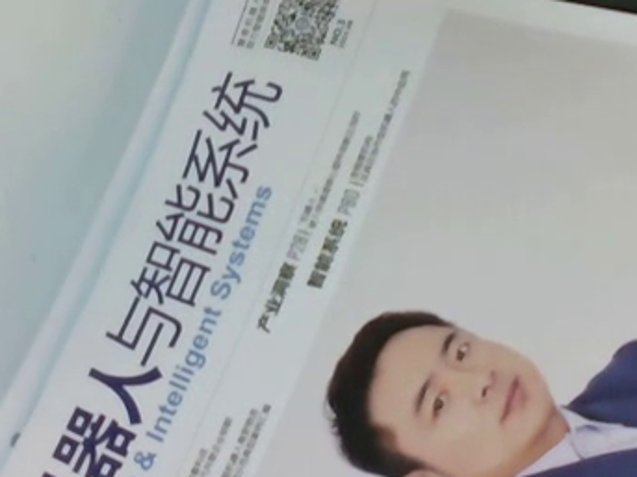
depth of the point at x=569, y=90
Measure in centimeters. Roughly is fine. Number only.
33
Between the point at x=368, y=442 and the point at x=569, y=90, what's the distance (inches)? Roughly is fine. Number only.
5
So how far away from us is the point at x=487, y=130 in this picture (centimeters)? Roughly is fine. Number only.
34
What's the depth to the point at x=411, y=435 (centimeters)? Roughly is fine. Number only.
32
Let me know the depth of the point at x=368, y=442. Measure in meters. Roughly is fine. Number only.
0.32
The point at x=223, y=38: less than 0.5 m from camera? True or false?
true
